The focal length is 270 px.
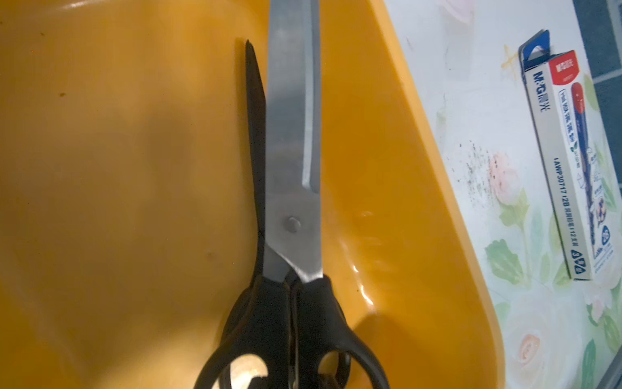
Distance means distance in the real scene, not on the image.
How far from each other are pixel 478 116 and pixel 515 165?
5.5 cm

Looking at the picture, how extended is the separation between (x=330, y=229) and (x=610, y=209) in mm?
329

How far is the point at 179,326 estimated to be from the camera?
11.2 centimetres

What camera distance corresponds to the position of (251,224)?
13.0cm

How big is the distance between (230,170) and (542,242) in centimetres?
26.9

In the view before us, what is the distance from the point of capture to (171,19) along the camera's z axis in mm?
119

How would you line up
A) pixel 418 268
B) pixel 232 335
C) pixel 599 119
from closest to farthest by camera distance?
pixel 232 335, pixel 418 268, pixel 599 119

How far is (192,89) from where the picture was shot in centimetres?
12.2

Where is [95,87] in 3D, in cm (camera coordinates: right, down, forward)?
(-8.5, -3.9, 10.6)

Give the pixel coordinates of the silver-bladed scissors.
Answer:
(293, 132)

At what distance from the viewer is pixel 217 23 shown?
12.8 centimetres

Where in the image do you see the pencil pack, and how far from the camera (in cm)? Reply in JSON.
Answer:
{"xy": [567, 167], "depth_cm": 23.8}

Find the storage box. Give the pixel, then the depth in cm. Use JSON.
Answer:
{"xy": [80, 216], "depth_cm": 10.0}

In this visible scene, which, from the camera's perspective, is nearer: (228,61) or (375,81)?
(375,81)

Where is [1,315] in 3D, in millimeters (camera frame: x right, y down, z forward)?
(-111, 40, 86)

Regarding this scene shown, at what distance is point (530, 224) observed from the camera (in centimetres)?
24.0

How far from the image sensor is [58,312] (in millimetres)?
94

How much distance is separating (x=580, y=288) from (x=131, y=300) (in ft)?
1.22

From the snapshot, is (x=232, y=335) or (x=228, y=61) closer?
(x=232, y=335)

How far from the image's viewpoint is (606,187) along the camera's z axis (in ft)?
0.98
